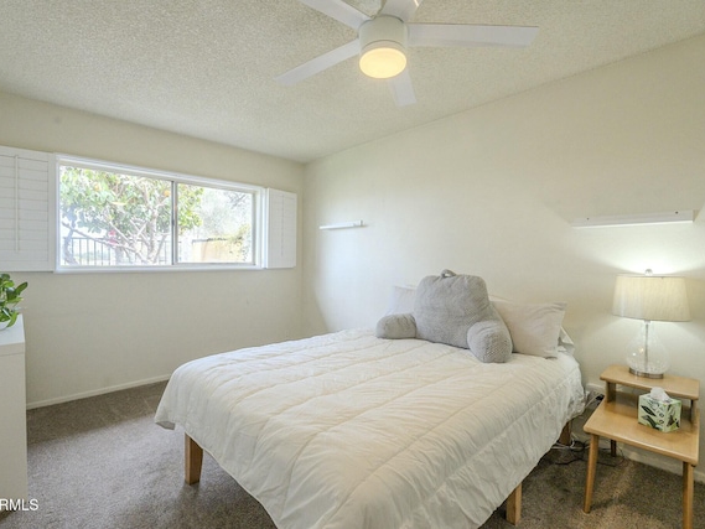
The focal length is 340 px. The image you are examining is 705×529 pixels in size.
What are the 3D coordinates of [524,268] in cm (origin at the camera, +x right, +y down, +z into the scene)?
(127, 3, 254)

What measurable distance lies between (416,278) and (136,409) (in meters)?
2.56

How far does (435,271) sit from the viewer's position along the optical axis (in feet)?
9.94

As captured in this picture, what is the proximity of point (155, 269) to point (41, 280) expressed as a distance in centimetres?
81

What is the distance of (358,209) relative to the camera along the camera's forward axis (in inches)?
145

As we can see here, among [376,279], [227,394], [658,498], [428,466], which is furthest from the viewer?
[376,279]

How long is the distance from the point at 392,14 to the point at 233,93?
5.00 ft

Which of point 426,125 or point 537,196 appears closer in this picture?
point 537,196

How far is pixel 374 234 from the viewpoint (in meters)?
3.53

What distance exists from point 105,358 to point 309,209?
2586 millimetres

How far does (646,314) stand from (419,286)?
1.28 meters

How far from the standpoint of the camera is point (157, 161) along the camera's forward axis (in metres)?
3.18

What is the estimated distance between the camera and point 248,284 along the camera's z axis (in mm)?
3859

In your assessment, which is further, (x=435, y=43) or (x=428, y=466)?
(x=435, y=43)

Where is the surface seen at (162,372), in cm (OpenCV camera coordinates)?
(-184, 104, 326)

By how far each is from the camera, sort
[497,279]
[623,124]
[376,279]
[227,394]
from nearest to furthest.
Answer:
[227,394] → [623,124] → [497,279] → [376,279]

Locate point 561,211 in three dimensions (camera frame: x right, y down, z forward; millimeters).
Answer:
(1438, -366, 2373)

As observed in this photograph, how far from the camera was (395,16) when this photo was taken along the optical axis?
140cm

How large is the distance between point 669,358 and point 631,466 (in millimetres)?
670

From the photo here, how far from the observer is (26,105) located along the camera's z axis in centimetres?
254

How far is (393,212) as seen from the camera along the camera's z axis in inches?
132

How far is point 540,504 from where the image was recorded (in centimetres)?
169

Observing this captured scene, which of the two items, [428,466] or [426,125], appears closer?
[428,466]
